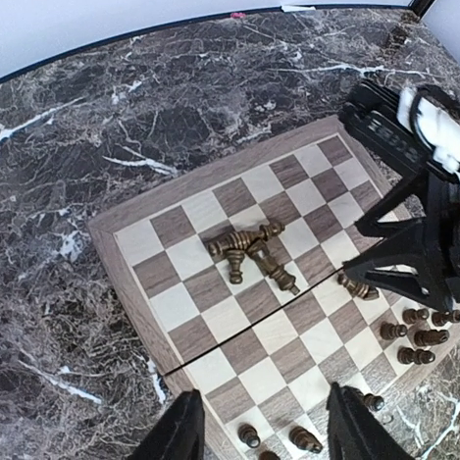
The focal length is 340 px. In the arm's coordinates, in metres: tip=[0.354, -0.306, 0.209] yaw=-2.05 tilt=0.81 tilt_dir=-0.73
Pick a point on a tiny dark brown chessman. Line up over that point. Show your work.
Tiny dark brown chessman: pixel (248, 434)
Going straight down, the gripper lands at: (210, 370)
Gap right in the image ≈ 0.029 m
Gap up in the image ≈ -0.053 m
Image right, in the arm's axes = (cos(yaw), sin(yaw)) = (cos(-2.05), sin(-2.05)) = (-0.461, -0.887)
Image up, in the arm's axes = (-sin(yaw), cos(yaw)) = (0.887, -0.461)
Move = gap right × image right + gap up × image up = 0.029 × (-0.461, -0.887) + (-0.053) × (0.887, -0.461) = (-0.060, -0.001) m
Target = tip + move = (0.354, -0.306) + (-0.060, -0.001) = (0.294, -0.307) m
Length of the move = √((-0.060)² + (-0.001)²) = 0.060 m
Lined up to begin with (within 0.02 m)? 0.060 ≥ 0.02, so no
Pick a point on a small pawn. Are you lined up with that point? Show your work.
Small pawn: pixel (389, 332)
Going straight down, the gripper lands at: (210, 370)
Gap right in the image ≈ 0.157 m
Gap up in the image ≈ 0.027 m
Image right, in the arm's axes = (cos(yaw), sin(yaw)) = (cos(-2.05), sin(-2.05)) = (-0.461, -0.887)
Image up, in the arm's axes = (-sin(yaw), cos(yaw)) = (0.887, -0.461)
Move = gap right × image right + gap up × image up = 0.157 × (-0.461, -0.887) + 0.027 × (0.887, -0.461) = (-0.048, -0.152) m
Target = tip + move = (0.354, -0.306) + (-0.048, -0.152) = (0.306, -0.458) m
Length of the move = √((-0.048)² + (-0.152)²) = 0.159 m
Lined up (within 0.02 m)? 0.159 ≥ 0.02, so no
